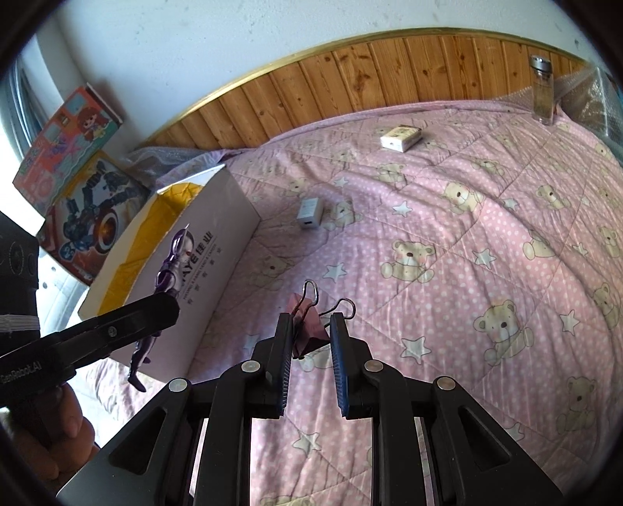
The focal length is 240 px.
The width across the white charger at pixel [310, 213] works out to 3.5 centimetres.
Of the pink quilt at pixel [474, 250] and the white cardboard box at pixel [221, 218], the one sitting further away is the white cardboard box.
The white charger at pixel [310, 213] sits 33.9 centimetres from the camera.
